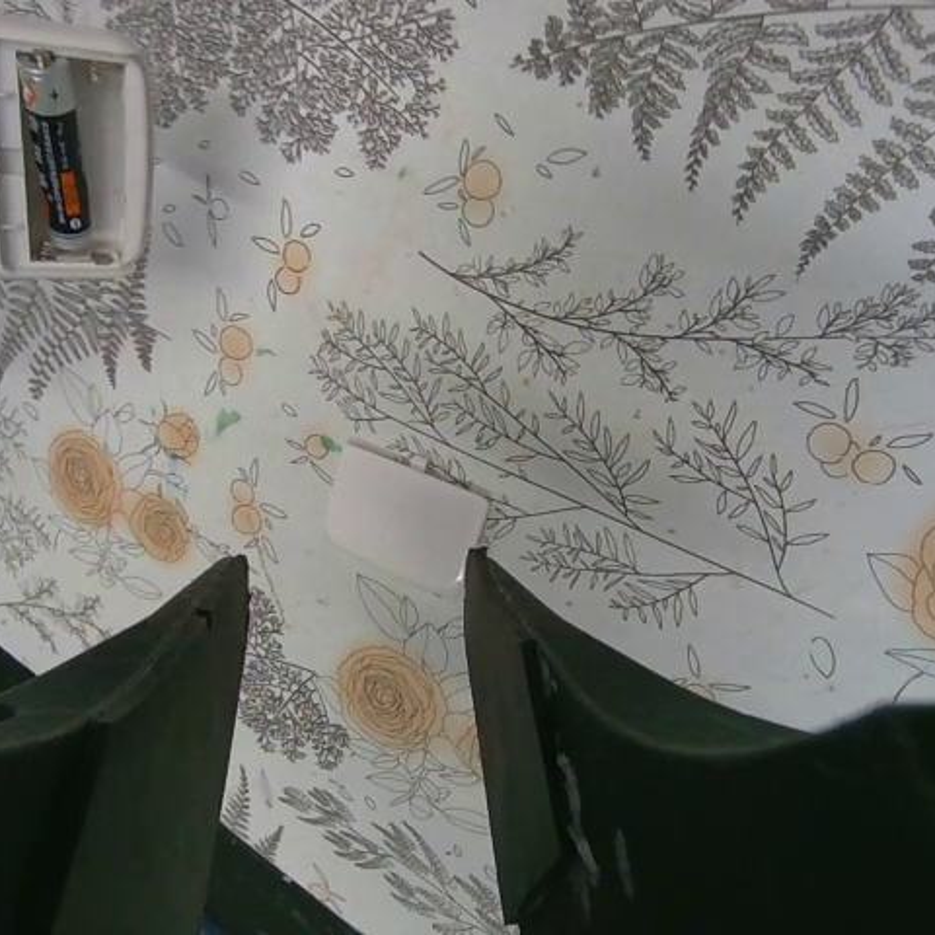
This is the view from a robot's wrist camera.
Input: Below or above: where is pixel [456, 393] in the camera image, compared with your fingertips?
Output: Above
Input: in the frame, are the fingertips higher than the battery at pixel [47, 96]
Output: No
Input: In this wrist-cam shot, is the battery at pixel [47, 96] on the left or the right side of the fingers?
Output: Left
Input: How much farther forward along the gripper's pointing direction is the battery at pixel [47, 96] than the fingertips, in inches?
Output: About 3.2 inches
